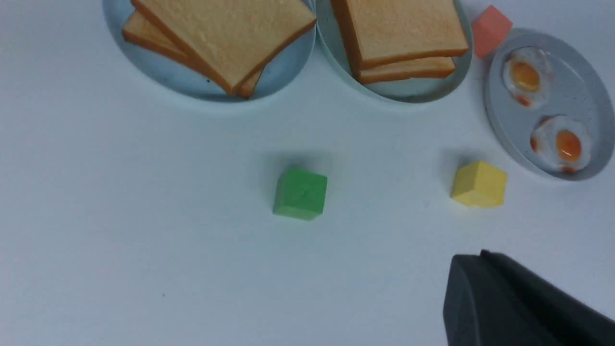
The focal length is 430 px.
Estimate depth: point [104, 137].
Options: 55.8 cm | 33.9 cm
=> 33.9 cm
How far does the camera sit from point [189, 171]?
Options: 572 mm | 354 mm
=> 354 mm
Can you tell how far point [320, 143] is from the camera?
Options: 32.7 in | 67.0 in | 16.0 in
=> 16.0 in
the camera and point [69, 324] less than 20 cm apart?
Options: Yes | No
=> No
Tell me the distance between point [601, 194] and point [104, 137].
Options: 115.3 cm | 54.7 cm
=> 54.7 cm
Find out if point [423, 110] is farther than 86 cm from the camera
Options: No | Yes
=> No
